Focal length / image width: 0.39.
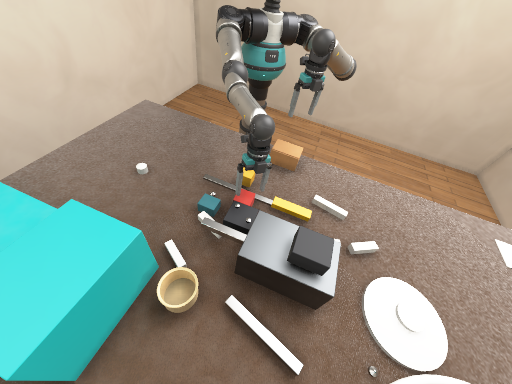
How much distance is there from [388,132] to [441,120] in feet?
1.547

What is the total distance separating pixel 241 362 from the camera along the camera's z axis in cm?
48.1

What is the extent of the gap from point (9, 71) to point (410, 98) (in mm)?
3138

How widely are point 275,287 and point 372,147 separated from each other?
8.184ft

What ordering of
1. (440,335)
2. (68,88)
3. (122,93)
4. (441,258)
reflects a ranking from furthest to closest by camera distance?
(122,93), (68,88), (441,258), (440,335)

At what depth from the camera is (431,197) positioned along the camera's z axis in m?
2.100

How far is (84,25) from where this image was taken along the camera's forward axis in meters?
1.470

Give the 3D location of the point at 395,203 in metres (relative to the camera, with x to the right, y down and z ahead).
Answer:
(0.575, 0.047, 0.891)

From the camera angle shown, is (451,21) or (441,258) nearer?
(441,258)

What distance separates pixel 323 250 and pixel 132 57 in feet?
7.492

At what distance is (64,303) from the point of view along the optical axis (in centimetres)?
34.4

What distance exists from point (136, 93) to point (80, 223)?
208.6 centimetres

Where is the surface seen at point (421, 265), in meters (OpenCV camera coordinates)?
(0.546, 0.243, 0.714)

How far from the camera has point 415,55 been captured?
1.977m

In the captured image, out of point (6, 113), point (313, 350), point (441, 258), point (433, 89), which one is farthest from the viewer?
point (433, 89)

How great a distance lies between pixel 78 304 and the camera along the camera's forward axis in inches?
13.84

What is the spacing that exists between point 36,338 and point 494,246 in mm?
1315

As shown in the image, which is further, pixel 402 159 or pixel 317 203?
pixel 402 159

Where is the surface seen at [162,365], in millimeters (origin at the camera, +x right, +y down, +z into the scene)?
(-198, 368, 459)

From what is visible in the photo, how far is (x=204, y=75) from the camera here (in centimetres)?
285.7

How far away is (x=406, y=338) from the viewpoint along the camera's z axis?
0.538m

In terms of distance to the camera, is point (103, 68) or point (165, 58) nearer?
point (103, 68)

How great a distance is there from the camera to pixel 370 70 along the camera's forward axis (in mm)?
2173
